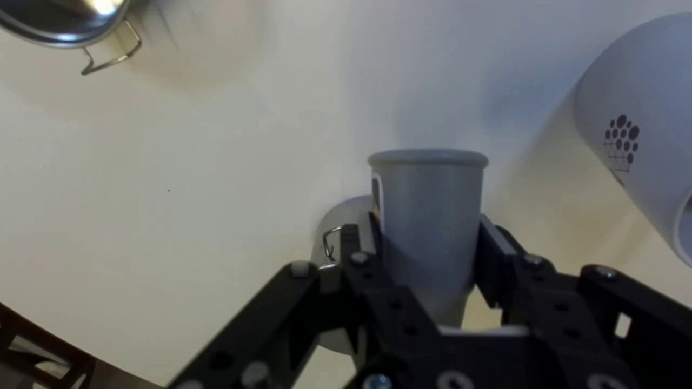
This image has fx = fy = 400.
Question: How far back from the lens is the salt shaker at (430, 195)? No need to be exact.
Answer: approx. 6 in

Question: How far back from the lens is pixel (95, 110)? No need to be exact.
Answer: approx. 10 in

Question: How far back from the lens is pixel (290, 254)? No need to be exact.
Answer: approx. 13 in

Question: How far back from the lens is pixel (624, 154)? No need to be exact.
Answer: approx. 7 in

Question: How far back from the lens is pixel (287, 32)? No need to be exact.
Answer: approx. 8 in

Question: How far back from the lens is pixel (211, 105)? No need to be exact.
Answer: approx. 9 in

